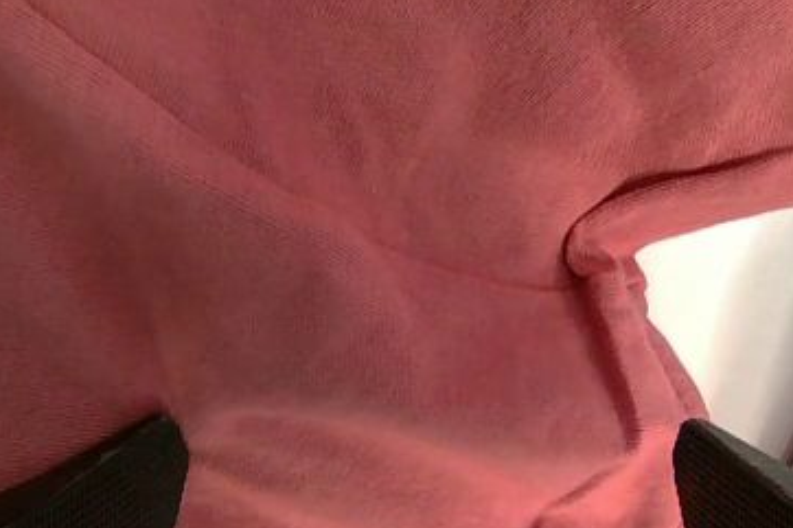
[request] How far in the gripper's pointing direction does the cloth at x=274, y=125 lie beyond the fingertips?
1. 0.027 meters
2. 0.057 meters
[reply] 1
[request] gripper has to go right for the cloth at x=274, y=125?
1. Yes
2. No
[reply] 2
